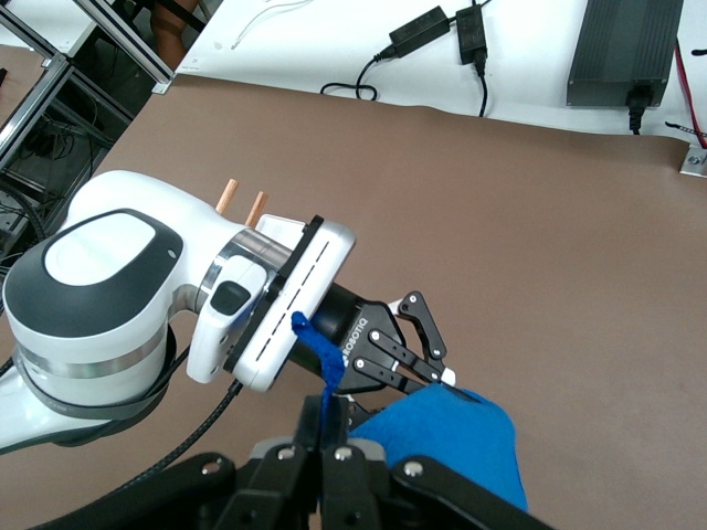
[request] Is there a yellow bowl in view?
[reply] Nope
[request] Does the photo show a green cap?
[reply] Nope
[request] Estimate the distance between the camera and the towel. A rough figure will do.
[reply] 18 cm
